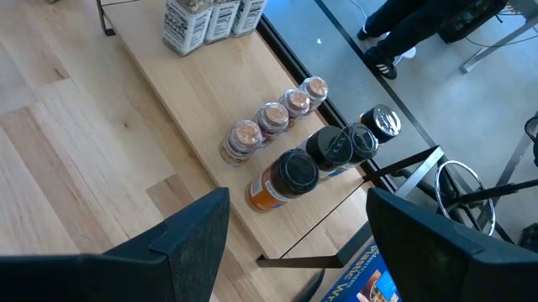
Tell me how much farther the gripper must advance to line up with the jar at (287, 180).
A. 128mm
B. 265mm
A
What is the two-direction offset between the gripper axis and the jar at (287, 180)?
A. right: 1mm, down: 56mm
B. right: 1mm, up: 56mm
A
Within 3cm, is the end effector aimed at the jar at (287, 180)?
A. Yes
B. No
B
